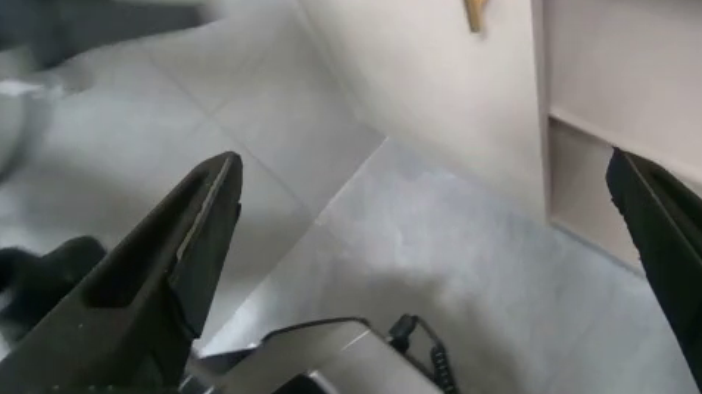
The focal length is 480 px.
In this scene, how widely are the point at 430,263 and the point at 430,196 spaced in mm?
137

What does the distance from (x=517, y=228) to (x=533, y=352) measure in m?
0.215

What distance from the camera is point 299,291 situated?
105.3 cm

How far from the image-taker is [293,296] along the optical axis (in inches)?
41.59

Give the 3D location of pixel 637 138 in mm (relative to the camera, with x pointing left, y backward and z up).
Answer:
(-296, -467, 60)

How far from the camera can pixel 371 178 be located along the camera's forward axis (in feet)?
3.420

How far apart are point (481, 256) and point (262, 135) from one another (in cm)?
45.4

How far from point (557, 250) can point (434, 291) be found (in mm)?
235

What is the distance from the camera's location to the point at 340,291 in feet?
3.287

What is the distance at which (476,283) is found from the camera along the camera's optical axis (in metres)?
0.867

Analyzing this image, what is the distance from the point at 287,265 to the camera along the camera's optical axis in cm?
108.6

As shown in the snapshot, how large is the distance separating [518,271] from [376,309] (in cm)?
28.7

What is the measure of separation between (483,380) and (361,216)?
400mm

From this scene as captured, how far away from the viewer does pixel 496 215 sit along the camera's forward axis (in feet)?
2.911

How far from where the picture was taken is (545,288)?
0.807m

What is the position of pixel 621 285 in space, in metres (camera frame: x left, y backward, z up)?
(-0.445, -0.754, -0.147)

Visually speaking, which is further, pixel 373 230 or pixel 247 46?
pixel 373 230

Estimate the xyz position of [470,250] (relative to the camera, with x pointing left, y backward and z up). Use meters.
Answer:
(-0.226, -0.891, -0.101)

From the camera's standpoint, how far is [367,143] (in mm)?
1032
